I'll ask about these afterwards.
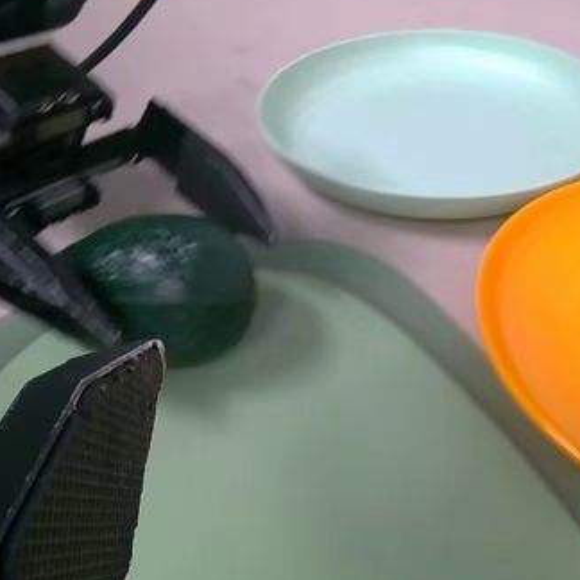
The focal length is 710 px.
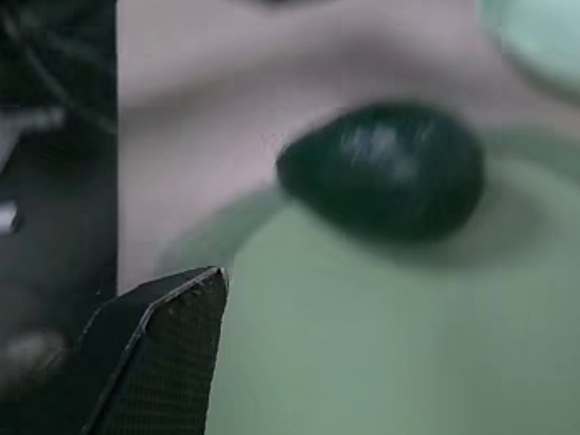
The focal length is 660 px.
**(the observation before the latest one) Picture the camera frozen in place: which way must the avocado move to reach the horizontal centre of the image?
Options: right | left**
right

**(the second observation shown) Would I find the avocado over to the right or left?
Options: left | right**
right

